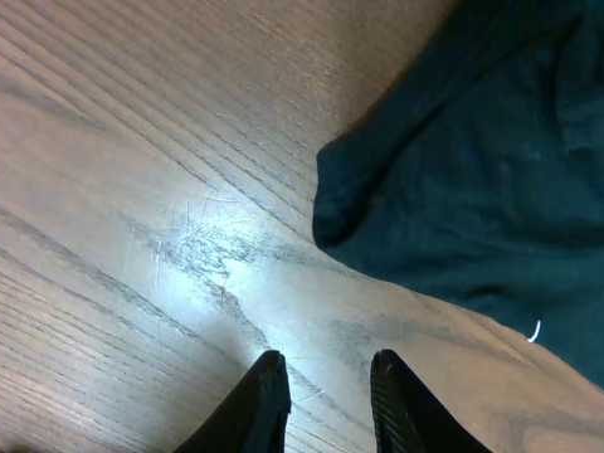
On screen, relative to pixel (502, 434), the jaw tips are higher.
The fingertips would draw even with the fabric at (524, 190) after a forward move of 120 mm.
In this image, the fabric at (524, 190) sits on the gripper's right.
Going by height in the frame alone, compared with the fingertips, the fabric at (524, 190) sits higher.
